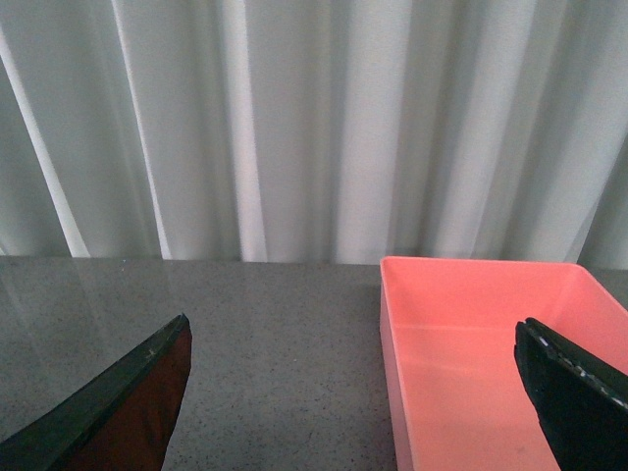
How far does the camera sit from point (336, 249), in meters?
Approximately 0.677 m.
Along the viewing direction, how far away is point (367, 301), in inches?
It's about 22.9 in away.
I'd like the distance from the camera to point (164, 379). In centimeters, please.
It's roughly 8.5 cm from the lens.
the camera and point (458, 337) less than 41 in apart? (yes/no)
Yes
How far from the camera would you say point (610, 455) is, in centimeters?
It's roughly 7.1 cm from the lens.
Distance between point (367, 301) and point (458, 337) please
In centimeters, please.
That's roughly 13.5 cm.
